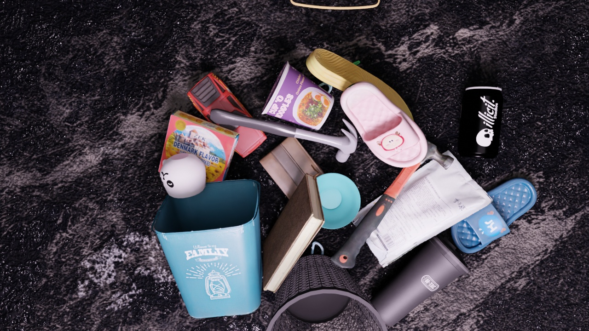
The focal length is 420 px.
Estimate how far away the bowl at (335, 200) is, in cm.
93.0
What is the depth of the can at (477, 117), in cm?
89.7
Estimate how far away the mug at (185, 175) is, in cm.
86.8
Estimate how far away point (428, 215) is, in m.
0.89
